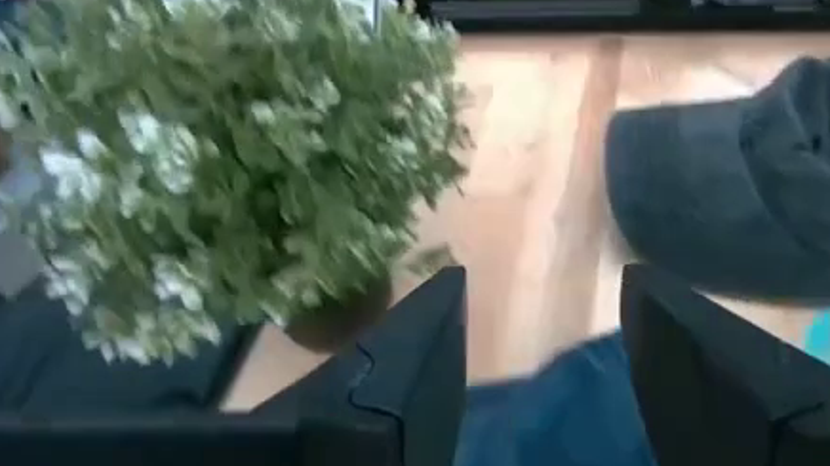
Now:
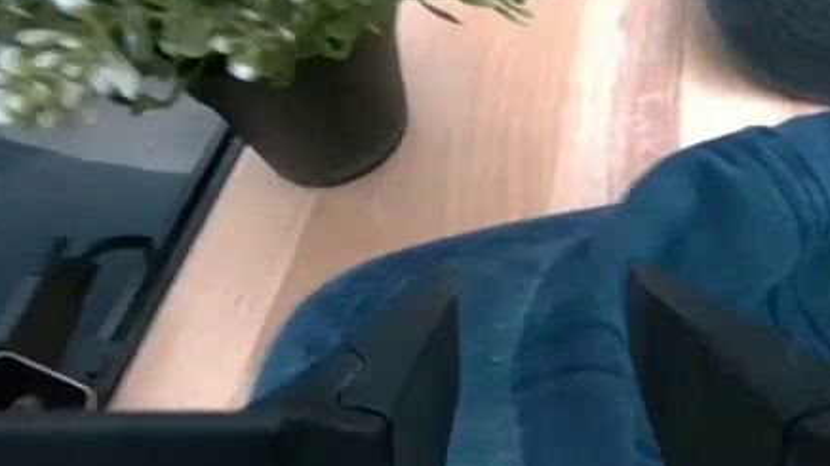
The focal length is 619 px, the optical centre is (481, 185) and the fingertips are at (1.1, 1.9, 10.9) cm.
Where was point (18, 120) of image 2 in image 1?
[148, 357]
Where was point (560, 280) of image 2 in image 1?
[484, 443]
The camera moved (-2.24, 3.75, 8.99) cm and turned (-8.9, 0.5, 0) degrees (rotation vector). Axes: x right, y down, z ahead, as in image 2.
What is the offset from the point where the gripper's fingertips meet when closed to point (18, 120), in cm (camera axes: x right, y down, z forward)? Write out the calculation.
In image 1: (148, 357)
Lens distortion: small
Corrected for the turn = (148, 357) rotated by (8.9, -0.5, 0) degrees = (151, 257)
Shift in y = 257 − 120 = 137 px
Pixels from centre = 257 − 185 = 72 px
Depth = (focal length × move down − pixels from centre × move ahead) ÷ shift = (619 × 3.75 − 72 × 8.99) ÷ 137 = (2321.25 − 647.28) ÷ 137 = 1673.97 ÷ 137 = 12.2 cm
Right of the camera ≈ -9.3 cm
Down from the camera ≈ -1.3 cm
From the fingertips = (right, down, depth) − fingertips = (-9.3, -1.3, 12.2) − (1.1, 1.9, 10.9) = (-10.4, -3.2, 1.3) cm
Between the fingers? no
